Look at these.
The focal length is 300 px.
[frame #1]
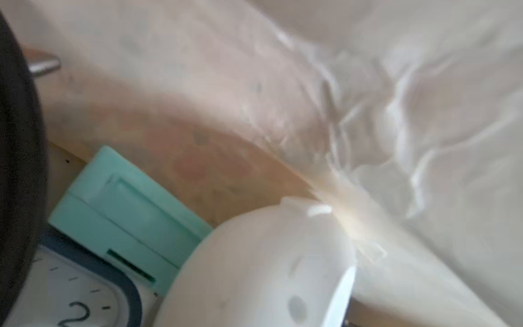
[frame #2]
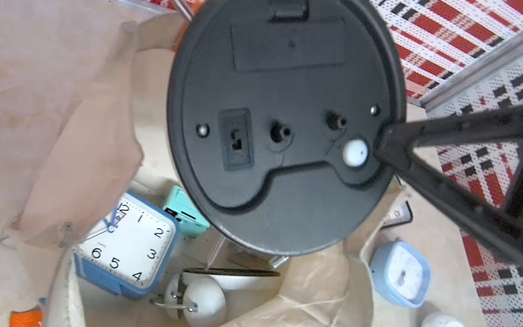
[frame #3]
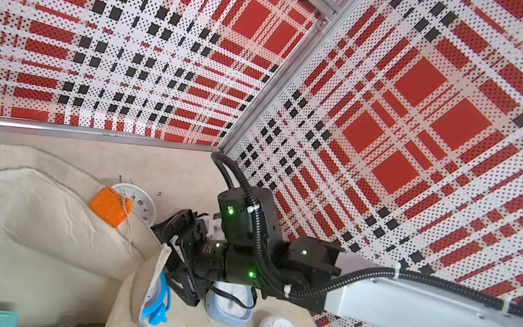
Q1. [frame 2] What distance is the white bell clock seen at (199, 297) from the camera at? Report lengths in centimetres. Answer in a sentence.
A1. Its depth is about 27.8 cm.

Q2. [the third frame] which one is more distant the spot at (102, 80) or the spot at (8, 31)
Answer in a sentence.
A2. The spot at (102, 80) is the more distant one.

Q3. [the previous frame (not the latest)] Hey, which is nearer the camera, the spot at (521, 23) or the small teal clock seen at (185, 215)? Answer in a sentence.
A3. The small teal clock seen at (185, 215) is nearer.

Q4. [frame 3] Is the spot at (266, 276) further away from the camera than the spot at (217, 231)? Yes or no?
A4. No

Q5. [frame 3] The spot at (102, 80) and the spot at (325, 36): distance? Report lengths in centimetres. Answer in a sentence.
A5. The distance is about 55.0 cm.

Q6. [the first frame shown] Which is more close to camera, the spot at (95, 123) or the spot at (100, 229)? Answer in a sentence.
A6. The spot at (100, 229) is nearer the lens.

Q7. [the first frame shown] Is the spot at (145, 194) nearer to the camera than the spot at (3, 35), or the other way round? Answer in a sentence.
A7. The closer one is the spot at (3, 35).

